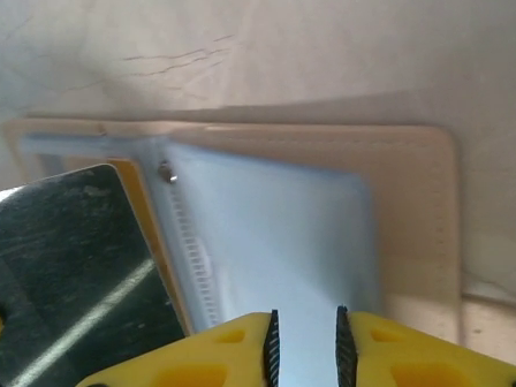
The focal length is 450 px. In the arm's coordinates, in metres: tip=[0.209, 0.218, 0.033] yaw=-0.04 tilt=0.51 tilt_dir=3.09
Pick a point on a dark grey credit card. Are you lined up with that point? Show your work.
Dark grey credit card: pixel (58, 256)
Going straight down, the gripper lands at: (352, 271)
Error right in the image ~ -0.077 m
Error up in the image ~ -0.004 m
Image right, in the arm's axes = (cos(yaw), sin(yaw)) = (cos(-0.04), sin(-0.04)) = (0.999, -0.040)
Image up, in the arm's axes = (-sin(yaw), cos(yaw)) = (0.040, 0.999)
Move = error right * image right + error up * image up = -0.077 * (0.999, -0.040) + (-0.004) * (0.040, 0.999) = (-0.077, -0.001) m
Target = tip + move = (0.209, 0.218) + (-0.077, -0.001) = (0.132, 0.217) m
Distance to move = sqrt((-0.077)**2 + (-0.001)**2) = 0.077 m
Lined up (within 0.02 m)? 0.077 >= 0.02, so no
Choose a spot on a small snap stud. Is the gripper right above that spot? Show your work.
Small snap stud: pixel (168, 169)
Going straight down, the gripper lands at: (352, 271)
Error right in the image ~ -0.059 m
Error up in the image ~ 0.015 m
Image right, in the arm's axes = (cos(yaw), sin(yaw)) = (cos(-0.04), sin(-0.04)) = (0.999, -0.040)
Image up, in the arm's axes = (-sin(yaw), cos(yaw)) = (0.040, 0.999)
Move = error right * image right + error up * image up = -0.059 * (0.999, -0.040) + 0.015 * (0.040, 0.999) = (-0.058, 0.017) m
Target = tip + move = (0.209, 0.218) + (-0.058, 0.017) = (0.151, 0.235) m
Distance to move = sqrt((-0.058)**2 + 0.017**2) = 0.060 m
Lined up (within 0.02 m)? 0.060 >= 0.02, so no
